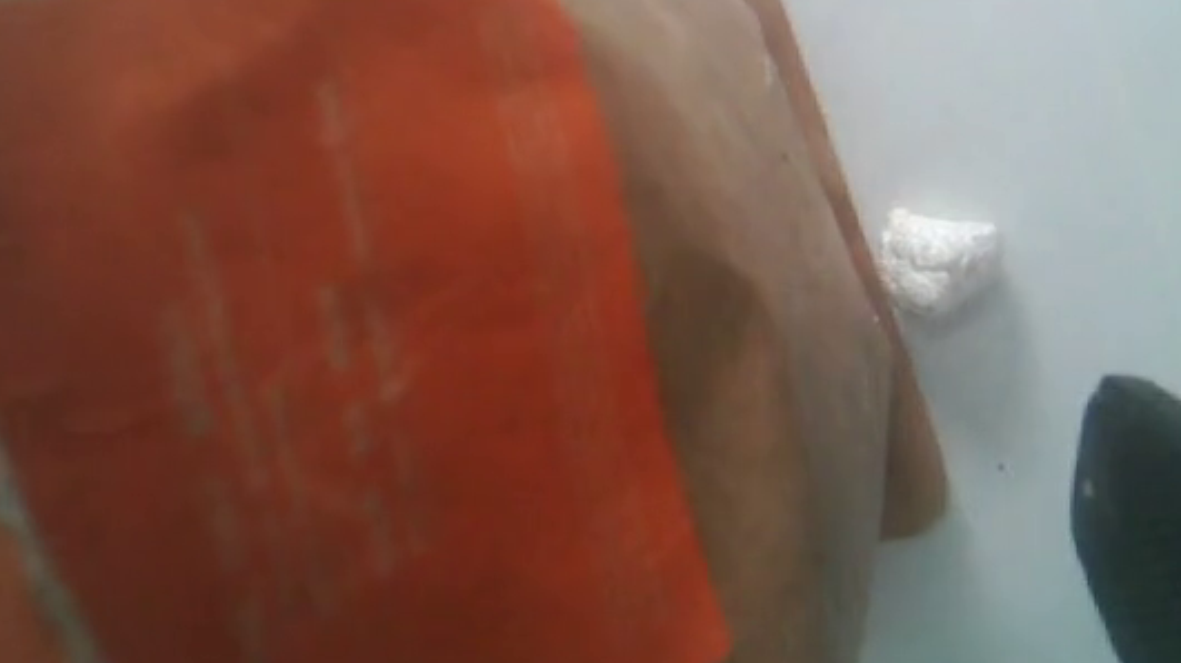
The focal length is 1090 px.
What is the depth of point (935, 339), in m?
0.181
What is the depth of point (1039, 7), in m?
0.173
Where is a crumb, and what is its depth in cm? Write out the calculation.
Location: (937, 259)
Opposite edges: (879, 256), (995, 277)
Apparent size = √((995 − 879)² + (277 − 256)²) = 118 px
Actual size ≈ 1.8 cm
Distance = focal length × actual size / apparent size = 1090 × 1.8 / 118 = 16.6 cm
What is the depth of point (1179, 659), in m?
0.099
